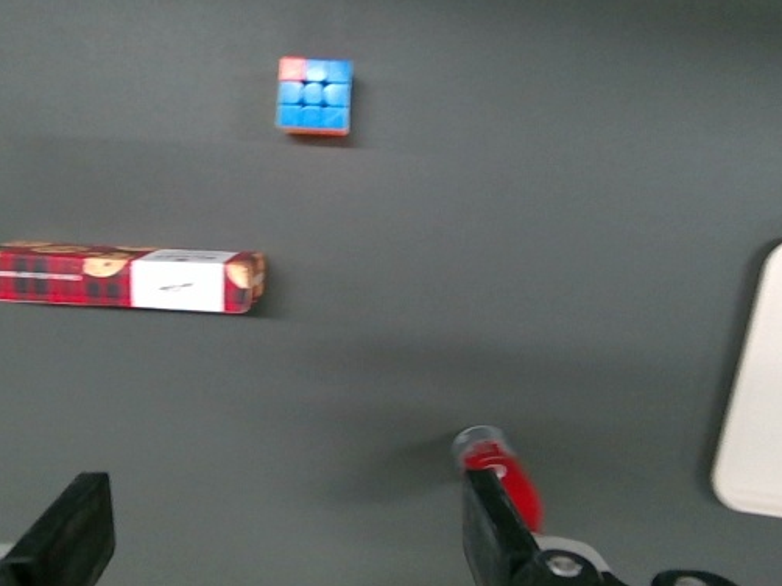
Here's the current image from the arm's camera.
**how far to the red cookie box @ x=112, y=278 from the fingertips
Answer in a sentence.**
Distance is 0.362 meters.

